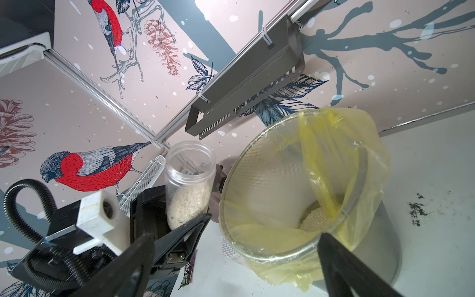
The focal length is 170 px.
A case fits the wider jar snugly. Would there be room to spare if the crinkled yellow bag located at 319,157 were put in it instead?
No
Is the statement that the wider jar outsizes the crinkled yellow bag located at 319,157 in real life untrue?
Yes
